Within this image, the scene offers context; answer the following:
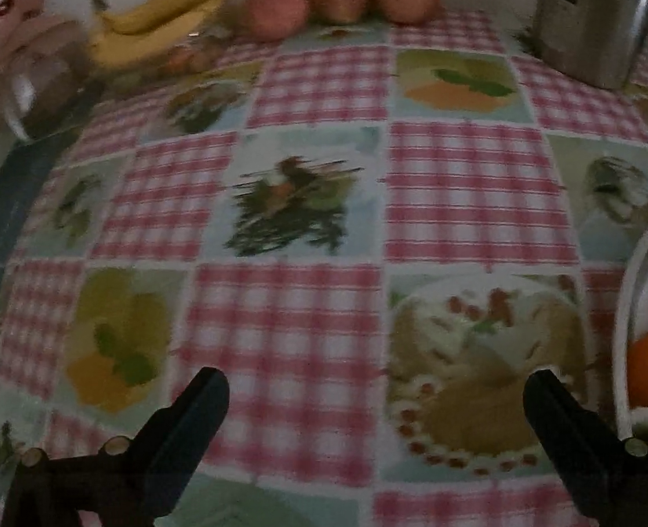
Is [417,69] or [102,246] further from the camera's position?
[417,69]

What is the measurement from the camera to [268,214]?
0.796 feet

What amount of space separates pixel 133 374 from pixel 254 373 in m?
0.092

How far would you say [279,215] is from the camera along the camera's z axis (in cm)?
24.0

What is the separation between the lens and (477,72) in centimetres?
27.8

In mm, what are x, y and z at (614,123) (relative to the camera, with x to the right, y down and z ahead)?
(258, -131, 225)

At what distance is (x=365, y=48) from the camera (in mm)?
320

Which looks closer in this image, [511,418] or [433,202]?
[511,418]

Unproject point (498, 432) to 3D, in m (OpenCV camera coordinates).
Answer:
(0.087, 0.087, 0.152)

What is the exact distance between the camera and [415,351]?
18.2cm

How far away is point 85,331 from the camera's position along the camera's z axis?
23.1 centimetres

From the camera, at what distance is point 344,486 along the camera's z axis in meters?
0.156

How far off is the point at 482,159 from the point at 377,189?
81 millimetres

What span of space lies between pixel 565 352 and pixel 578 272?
54 mm

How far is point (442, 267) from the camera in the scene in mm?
200

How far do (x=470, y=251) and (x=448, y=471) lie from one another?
0.416 feet

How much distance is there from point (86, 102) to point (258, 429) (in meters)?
0.548

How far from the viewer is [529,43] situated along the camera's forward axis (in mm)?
301

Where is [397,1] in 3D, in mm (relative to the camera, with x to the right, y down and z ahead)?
(72, -297, 317)

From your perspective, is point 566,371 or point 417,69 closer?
point 566,371

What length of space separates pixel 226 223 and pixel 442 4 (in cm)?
39.1
